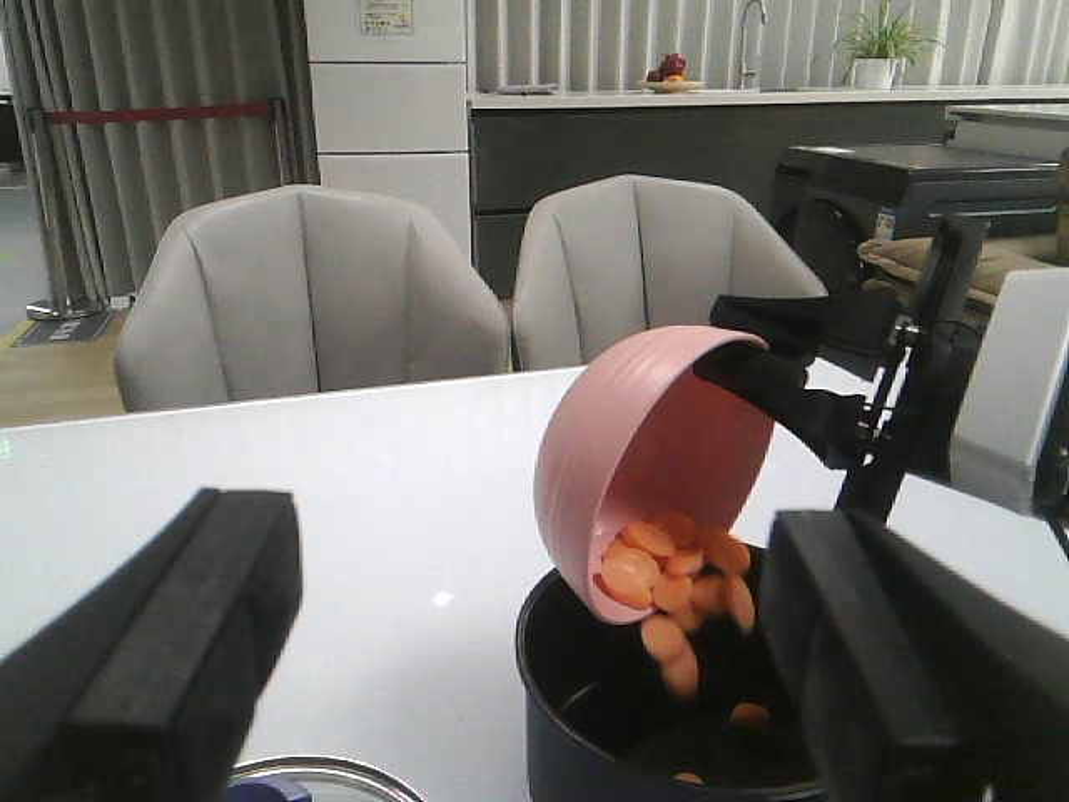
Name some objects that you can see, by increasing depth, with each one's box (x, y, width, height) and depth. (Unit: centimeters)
- orange carrot slice: [661, 643, 39, 59]; 35.4 cm
- orange carrot slice: [640, 615, 50, 48]; 35.6 cm
- orange carrot slice: [651, 575, 41, 37]; 35.9 cm
- orange carrot slice: [692, 575, 36, 43]; 36.5 cm
- orange carrot slice: [725, 575, 32, 60]; 36.5 cm
- orange carrot slice: [663, 545, 42, 31]; 36.7 cm
- orange carrot slice: [620, 521, 55, 35]; 37.4 cm
- orange carrot slice: [700, 528, 52, 47]; 37.6 cm
- orange carrot slice: [648, 511, 50, 35]; 38.7 cm
- black pot: [516, 571, 309, 231]; 43.7 cm
- beige chair: [115, 185, 396, 226]; 113.3 cm
- beige chair: [513, 175, 314, 194]; 124.8 cm

